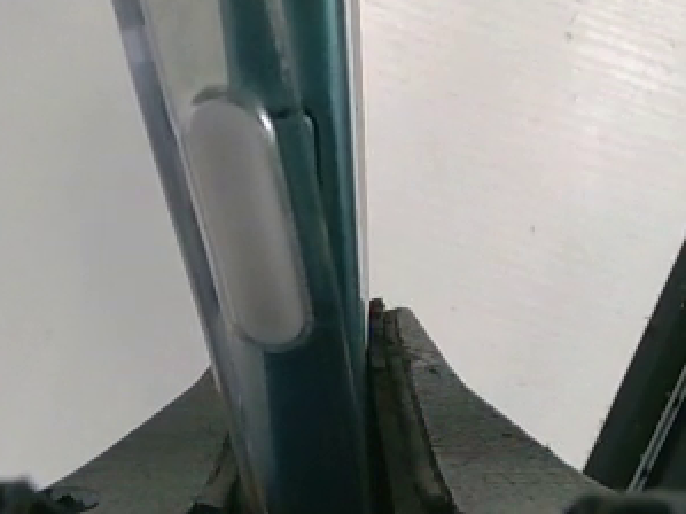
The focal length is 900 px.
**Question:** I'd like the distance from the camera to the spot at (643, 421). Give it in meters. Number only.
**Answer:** 0.402

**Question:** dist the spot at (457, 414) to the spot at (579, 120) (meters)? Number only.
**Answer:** 0.288

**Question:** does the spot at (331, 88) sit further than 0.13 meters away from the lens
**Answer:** no

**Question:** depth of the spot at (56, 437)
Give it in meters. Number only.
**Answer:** 0.386

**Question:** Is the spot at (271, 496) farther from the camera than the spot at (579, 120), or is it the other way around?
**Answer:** spot at (579, 120)

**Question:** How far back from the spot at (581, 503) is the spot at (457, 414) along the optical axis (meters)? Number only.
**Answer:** 0.062

